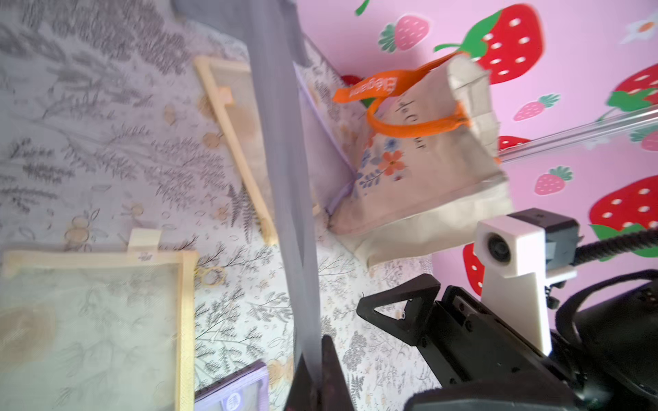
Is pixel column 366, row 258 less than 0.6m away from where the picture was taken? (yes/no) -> yes
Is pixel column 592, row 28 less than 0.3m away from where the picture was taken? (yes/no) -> no
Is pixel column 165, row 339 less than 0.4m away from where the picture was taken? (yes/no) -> yes
